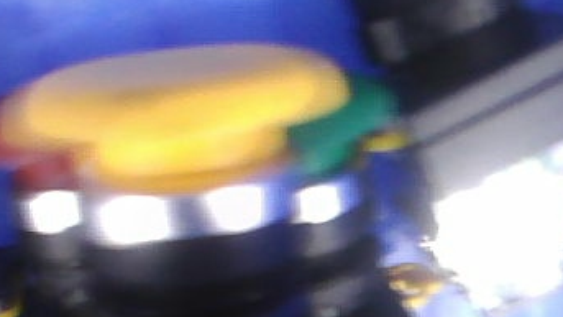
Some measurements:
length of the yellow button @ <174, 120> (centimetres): 5.1
